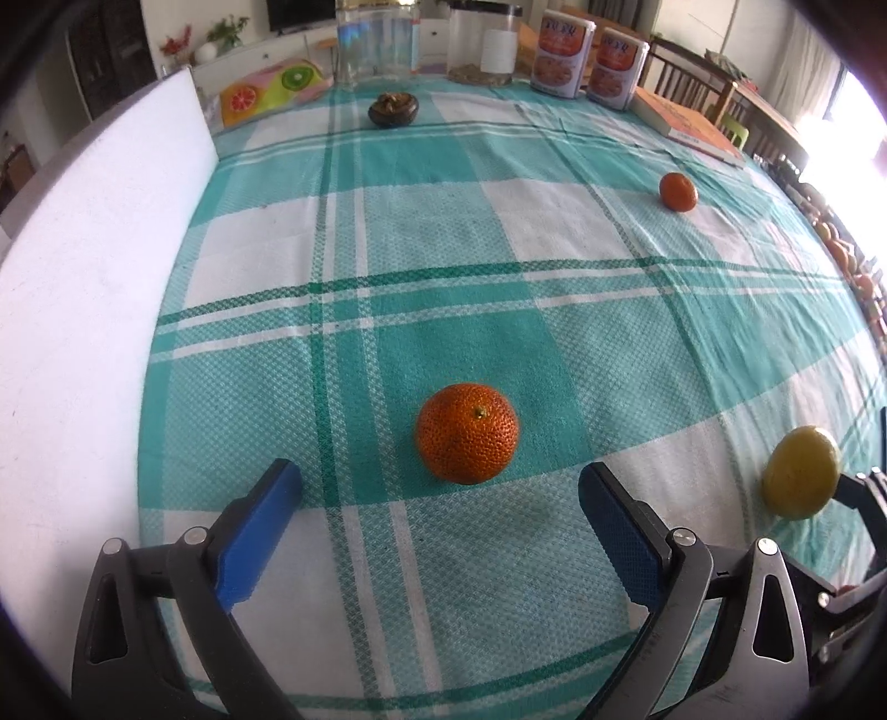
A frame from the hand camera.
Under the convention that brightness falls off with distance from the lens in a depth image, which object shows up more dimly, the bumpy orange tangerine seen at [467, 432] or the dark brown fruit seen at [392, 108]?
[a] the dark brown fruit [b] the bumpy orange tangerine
a
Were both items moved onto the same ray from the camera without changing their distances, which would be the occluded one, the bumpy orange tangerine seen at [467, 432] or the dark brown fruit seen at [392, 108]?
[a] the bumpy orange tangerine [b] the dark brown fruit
b
